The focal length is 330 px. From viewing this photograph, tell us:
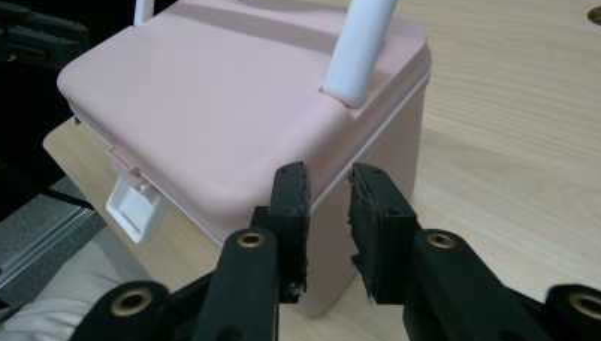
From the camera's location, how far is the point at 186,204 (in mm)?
141

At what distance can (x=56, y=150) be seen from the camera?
0.441 metres

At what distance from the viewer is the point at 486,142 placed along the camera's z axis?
0.957 ft

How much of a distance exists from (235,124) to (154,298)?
97mm

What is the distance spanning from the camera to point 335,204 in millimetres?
160

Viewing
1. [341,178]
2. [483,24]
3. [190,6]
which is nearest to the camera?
[341,178]

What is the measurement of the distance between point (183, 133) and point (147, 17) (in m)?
0.136

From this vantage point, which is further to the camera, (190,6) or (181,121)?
(190,6)

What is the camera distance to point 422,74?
171 millimetres

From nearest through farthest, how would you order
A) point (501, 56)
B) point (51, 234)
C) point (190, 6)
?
1. point (190, 6)
2. point (501, 56)
3. point (51, 234)

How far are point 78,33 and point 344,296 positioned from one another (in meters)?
0.288

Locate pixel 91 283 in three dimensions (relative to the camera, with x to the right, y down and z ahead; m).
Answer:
(-0.246, 0.133, 0.381)

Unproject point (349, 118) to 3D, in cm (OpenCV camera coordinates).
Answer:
(2.1, -2.3, 14.3)

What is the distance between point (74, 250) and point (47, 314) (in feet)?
3.126

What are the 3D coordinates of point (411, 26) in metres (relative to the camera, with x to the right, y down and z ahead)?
(0.060, -0.078, 0.175)

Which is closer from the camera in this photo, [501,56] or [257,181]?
[257,181]

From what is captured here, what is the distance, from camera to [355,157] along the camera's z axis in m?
0.152

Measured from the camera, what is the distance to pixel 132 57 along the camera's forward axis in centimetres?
20.1

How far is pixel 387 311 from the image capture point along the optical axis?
8.87 inches

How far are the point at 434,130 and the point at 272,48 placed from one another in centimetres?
20.1

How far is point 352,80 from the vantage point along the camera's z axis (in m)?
0.139

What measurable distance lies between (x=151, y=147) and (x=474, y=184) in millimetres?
246

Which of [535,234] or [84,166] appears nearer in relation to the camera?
[535,234]
